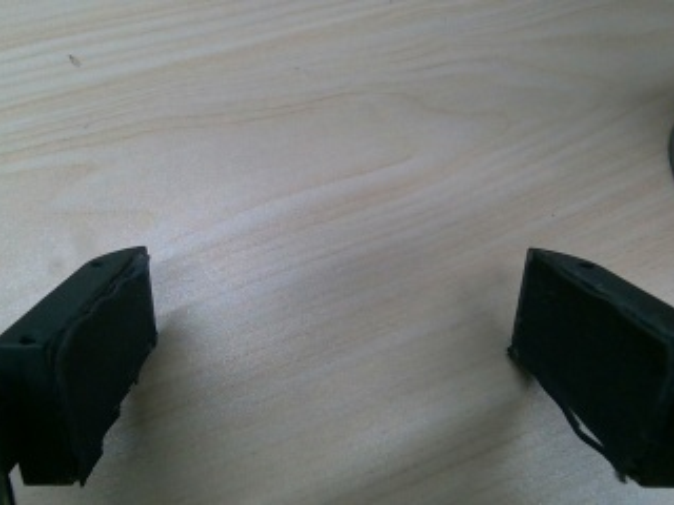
**Question:** Depth to pixel (83, 85), please. In centimeters, please.
**Answer:** 13.5 cm

**Question:** Could you estimate how far pixel (361, 314) is from the camera? In centimeters, please.
**Answer:** 10.8 cm

**Question:** Which is the more faraway one, pixel (266, 72) or pixel (243, 196)?
**Answer:** pixel (266, 72)

**Question:** Depth reading at pixel (491, 167)? In centimeters, please.
**Answer:** 13.1 cm

